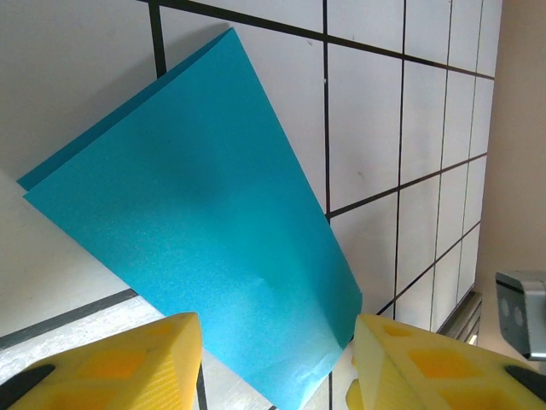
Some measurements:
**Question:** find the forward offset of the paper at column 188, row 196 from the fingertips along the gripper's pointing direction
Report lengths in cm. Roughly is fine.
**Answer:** Around 5 cm to go.

